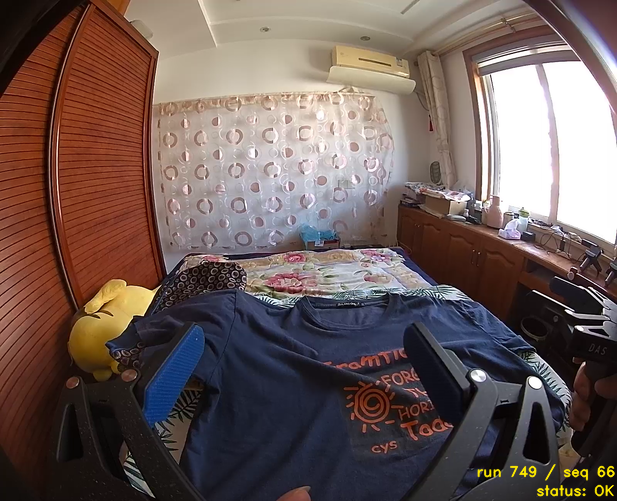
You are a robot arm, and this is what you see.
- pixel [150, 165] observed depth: 1.03 m
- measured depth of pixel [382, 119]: 1.88 m
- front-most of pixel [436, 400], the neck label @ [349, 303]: pixel [436, 400]
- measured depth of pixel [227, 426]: 0.22 m
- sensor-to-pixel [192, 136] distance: 1.73 m
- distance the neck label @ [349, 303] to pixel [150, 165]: 1.23 m
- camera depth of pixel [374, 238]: 2.23 m
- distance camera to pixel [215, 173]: 1.87 m
